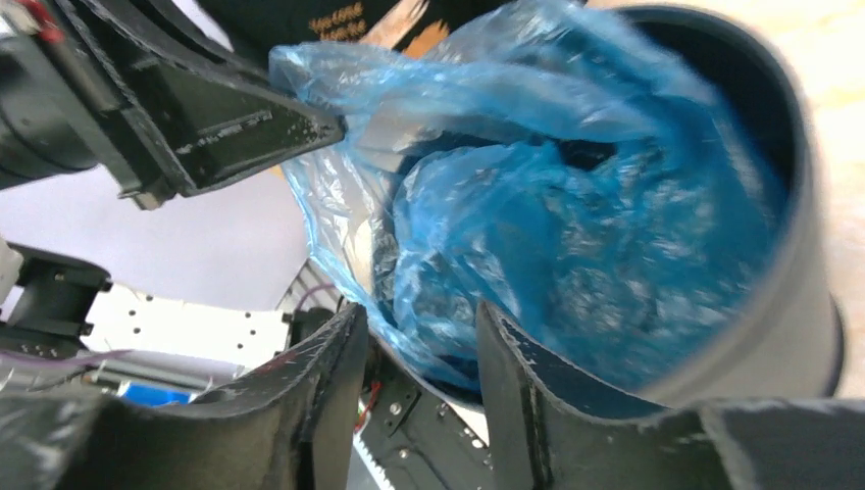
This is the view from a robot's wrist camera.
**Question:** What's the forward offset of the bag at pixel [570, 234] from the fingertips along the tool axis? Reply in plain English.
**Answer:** Around 5.5 cm to go.

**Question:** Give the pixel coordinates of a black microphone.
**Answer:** This image doesn't seem to have a black microphone in it.

